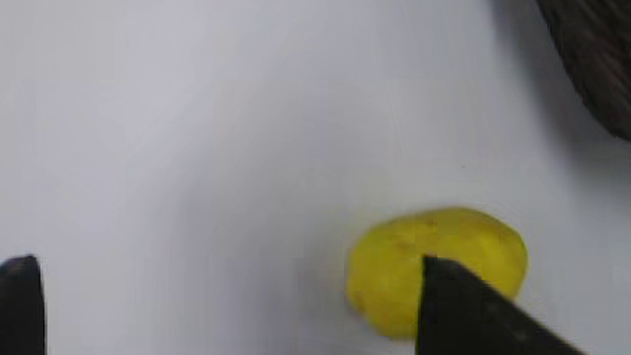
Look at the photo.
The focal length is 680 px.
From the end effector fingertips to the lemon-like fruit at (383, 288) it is 20 cm.
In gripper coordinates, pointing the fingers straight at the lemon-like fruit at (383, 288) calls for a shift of 7 cm to the right and 10 cm down.
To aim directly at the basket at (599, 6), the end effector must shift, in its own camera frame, up.
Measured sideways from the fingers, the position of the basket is 14 cm to the right.
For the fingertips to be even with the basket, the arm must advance 16 cm.
